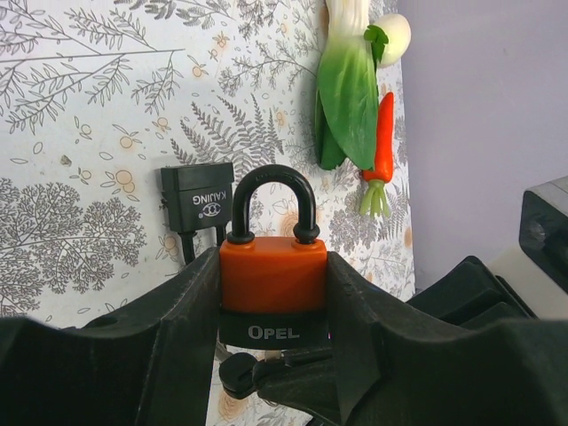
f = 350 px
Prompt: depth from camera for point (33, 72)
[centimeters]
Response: It's 19.5 centimeters away.

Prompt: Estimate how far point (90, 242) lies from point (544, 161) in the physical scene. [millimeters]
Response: About 654 millimeters apart.

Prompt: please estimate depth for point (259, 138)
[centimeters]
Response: It's roughly 34.0 centimeters from the lens.

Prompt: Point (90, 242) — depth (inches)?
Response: That's 8.7 inches.

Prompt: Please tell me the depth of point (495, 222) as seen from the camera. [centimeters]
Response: 61.9 centimeters.

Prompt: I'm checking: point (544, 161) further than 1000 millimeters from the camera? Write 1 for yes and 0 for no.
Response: 0

